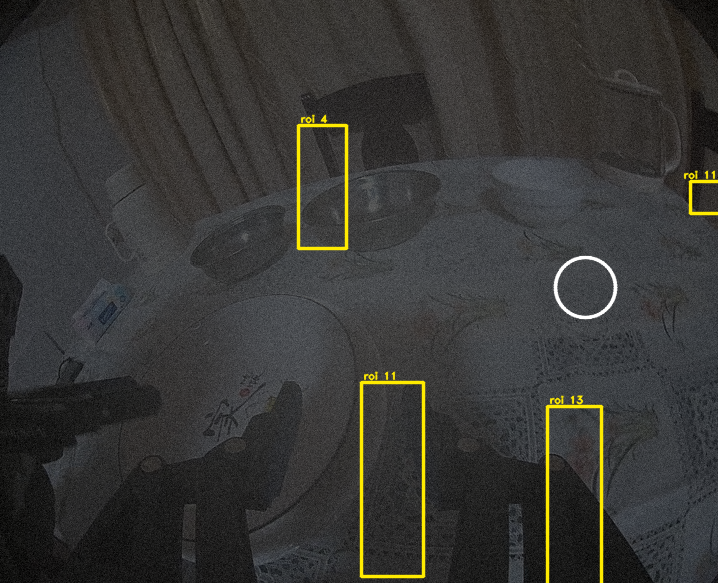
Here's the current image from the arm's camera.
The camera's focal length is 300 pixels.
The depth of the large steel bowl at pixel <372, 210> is 377mm.
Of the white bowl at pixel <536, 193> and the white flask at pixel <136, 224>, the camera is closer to the white bowl.
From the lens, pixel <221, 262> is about 315mm away.
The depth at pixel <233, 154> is 810mm.
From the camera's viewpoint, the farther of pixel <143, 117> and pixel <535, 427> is pixel <143, 117>.
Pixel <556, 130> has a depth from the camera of 616mm.
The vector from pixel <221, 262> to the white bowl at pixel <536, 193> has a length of 344mm.
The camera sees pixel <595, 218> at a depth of 268mm.
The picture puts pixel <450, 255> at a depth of 284mm.
